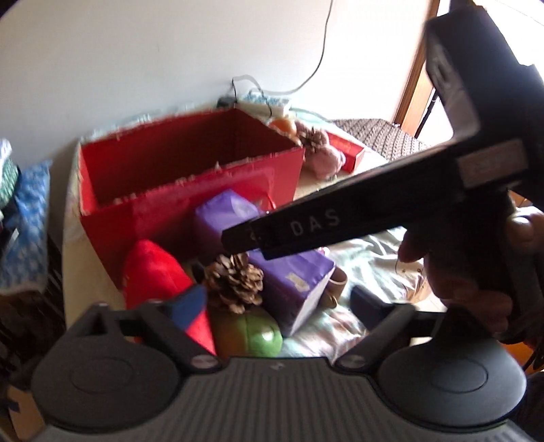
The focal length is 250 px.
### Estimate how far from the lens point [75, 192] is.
Around 37.6 centimeters.

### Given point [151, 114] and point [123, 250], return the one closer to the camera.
Point [123, 250].

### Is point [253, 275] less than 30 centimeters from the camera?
Yes.

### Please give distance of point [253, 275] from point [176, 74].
That's roughly 70.5 centimeters.

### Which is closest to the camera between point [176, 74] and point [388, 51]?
Going with point [176, 74].

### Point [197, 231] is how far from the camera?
Close to 27.8 centimeters.

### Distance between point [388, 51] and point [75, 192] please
That's roughly 145.9 centimeters.

